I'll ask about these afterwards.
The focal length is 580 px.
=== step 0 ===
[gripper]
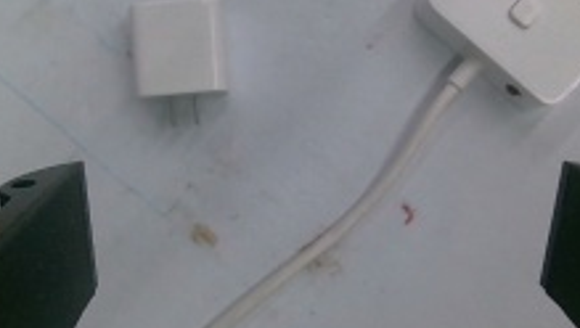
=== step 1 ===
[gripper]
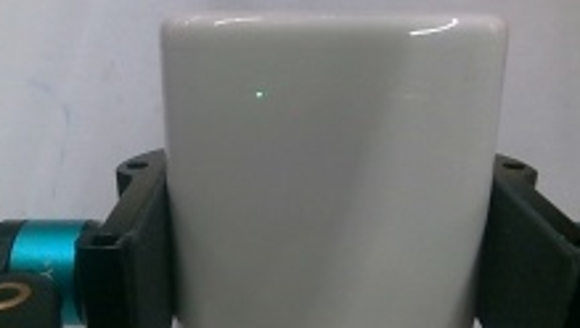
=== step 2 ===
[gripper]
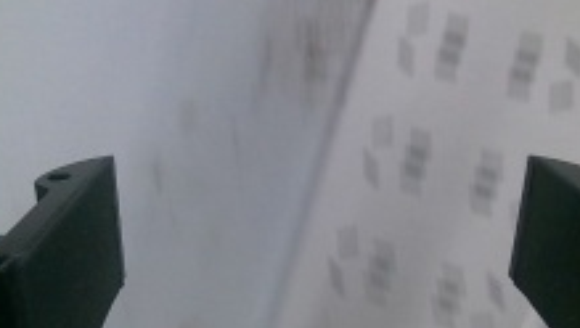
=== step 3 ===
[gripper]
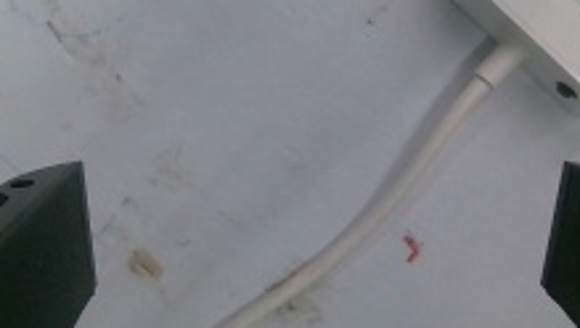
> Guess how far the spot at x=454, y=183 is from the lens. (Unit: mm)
approx. 235mm
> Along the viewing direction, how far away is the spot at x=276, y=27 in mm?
approx. 234mm
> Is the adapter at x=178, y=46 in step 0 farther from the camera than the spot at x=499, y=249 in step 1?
yep
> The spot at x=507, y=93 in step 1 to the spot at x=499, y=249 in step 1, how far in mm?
approx. 249mm
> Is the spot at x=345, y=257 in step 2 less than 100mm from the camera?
nope
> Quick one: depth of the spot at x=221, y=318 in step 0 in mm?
approx. 317mm
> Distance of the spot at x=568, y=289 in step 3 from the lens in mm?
approx. 105mm
